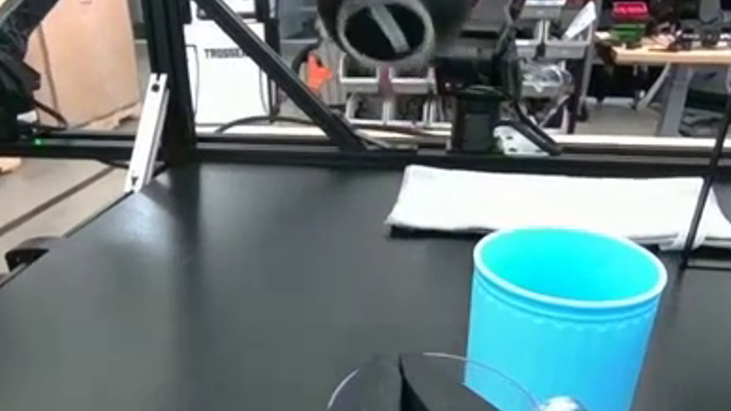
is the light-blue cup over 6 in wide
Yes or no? no
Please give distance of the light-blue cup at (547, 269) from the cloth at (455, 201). approximately 11.1 in
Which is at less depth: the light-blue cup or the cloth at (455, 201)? the light-blue cup
